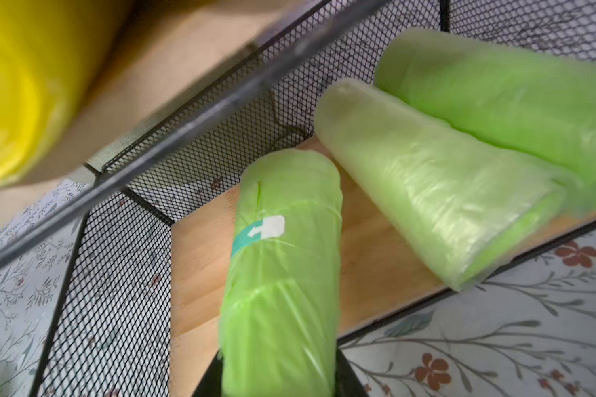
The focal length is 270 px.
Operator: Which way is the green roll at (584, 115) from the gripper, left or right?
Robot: right
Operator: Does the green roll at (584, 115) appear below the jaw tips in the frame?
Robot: no
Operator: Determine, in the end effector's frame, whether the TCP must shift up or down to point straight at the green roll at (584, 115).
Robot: up
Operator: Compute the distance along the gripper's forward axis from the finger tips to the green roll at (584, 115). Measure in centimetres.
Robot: 4.9
